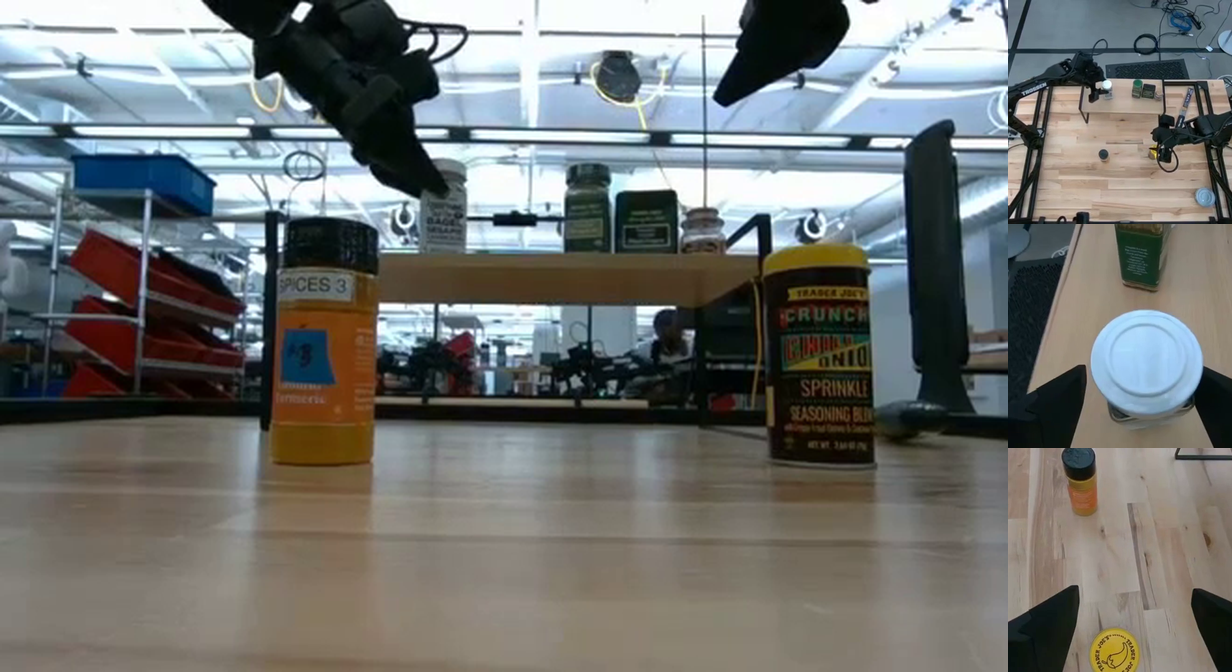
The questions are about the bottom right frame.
The side of the gripper that the yellow-lidded jar at (1116, 651) is on is the left.
Looking down the gripper's axis, the fingertips are behind the yellow-lidded jar at (1116, 651) by 5cm.
The gripper-frame vertical offset from the gripper line to the yellow-lidded jar at (1116, 651) comes out to 9cm down.
